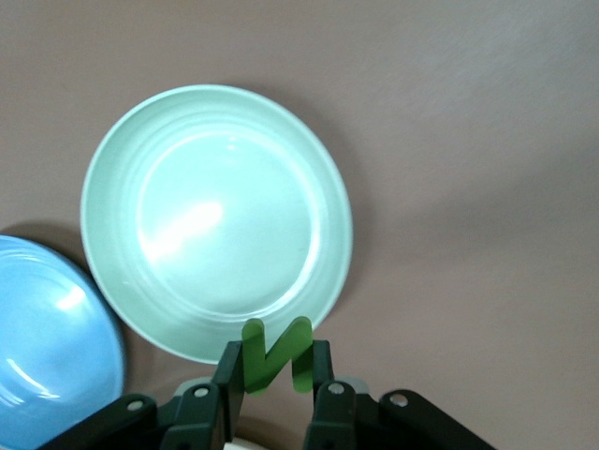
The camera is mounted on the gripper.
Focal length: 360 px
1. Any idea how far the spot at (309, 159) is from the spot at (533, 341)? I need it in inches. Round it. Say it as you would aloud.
eight inches
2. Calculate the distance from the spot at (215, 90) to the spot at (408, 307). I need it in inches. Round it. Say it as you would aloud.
eight inches
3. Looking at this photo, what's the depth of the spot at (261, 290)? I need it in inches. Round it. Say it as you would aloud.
eleven inches
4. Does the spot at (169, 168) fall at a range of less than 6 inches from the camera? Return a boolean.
false
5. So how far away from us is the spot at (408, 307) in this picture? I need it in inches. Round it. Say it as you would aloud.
eleven inches
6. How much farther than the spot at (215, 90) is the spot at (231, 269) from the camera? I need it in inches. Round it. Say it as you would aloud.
two inches
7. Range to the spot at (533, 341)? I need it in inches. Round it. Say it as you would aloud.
ten inches
